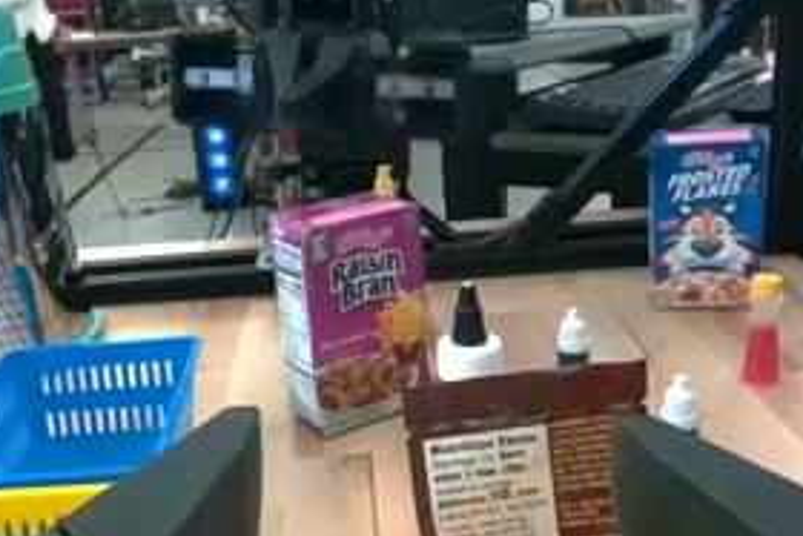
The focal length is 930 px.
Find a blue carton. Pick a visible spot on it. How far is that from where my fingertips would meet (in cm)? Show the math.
Where the fingertips would meet: at (441, 449), depth ≈ 11.0 cm
Blue carton: at (706, 164), depth ≈ 70.8 cm
Forward = object depth − fingertip depth = 70.8 − 11.0 = 59.8 cm
Right of the fingertips ≈ 25.9 cm
Down from the fingertips ≈ -11.2 cm
Total distance = √(forward² + right² + down²) = √(59.8² + 25.9² + (-11.2)²) = 66.1 cm
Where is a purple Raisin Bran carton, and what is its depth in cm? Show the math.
Position in the image: (342, 245)
Edge pixels: (342, 203), (366, 422)
Size in pixels = √((366 − 342)² + (422 − 203)²) = 220 px
True size ≈ 13.7 cm
Distance = focal length × true size ÷ size in pixels = 930 × 13.7 ÷ 220 = 57.9 cm
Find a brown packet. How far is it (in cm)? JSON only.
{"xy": [509, 434], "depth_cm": 28.9}
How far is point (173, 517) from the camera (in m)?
0.077
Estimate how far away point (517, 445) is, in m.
0.290
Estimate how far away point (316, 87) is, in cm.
54.3
